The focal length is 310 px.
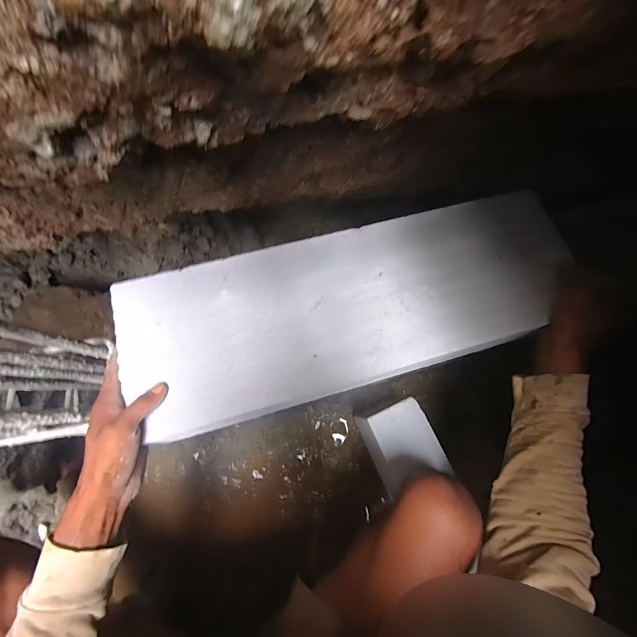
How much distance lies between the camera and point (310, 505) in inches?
27.77

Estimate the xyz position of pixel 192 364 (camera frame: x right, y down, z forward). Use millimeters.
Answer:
(-150, 55, 374)

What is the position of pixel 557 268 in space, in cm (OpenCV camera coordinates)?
(32.3, -6.7, 42.6)

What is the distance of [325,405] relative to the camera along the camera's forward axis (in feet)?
2.455

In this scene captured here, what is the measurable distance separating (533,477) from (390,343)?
210 millimetres

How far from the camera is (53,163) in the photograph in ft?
0.567

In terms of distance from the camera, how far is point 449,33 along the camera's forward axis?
143 millimetres

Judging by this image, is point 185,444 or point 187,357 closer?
point 187,357

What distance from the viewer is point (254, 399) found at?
14.23 inches

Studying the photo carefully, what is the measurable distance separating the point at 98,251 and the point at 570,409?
79.0 centimetres

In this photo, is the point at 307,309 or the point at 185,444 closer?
the point at 307,309

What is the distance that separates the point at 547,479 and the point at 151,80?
465 millimetres

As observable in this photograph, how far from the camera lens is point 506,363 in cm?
72.1

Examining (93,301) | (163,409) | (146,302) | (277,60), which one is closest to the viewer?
(277,60)

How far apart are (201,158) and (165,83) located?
0.151 metres

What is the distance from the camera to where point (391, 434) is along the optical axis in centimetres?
56.0

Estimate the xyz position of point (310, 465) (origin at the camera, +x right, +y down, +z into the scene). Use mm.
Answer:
(-20, 337, 724)

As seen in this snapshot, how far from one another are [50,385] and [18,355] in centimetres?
26.8

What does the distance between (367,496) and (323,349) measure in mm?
482

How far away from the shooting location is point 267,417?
0.737 m

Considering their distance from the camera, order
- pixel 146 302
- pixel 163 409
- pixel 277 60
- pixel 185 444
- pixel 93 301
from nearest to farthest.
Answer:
1. pixel 277 60
2. pixel 163 409
3. pixel 146 302
4. pixel 93 301
5. pixel 185 444

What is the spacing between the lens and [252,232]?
70.7cm

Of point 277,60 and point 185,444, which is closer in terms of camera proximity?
point 277,60
